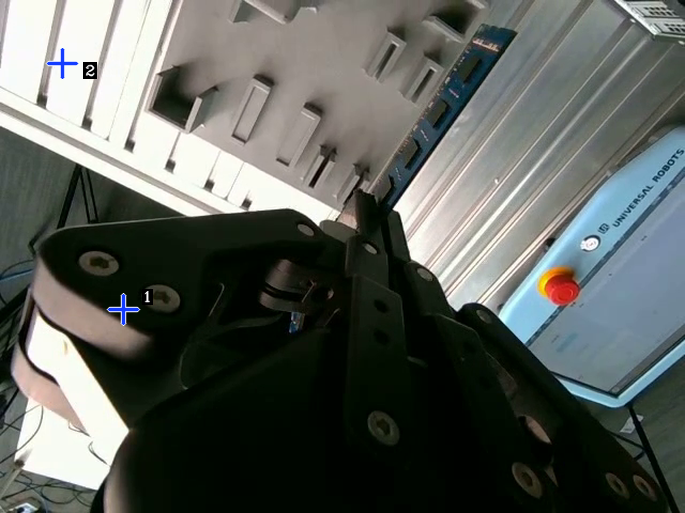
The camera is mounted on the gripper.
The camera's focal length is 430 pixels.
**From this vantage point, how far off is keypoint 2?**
0.357m.

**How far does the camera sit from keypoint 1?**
0.070m.

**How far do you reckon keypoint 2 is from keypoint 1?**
0.389m.

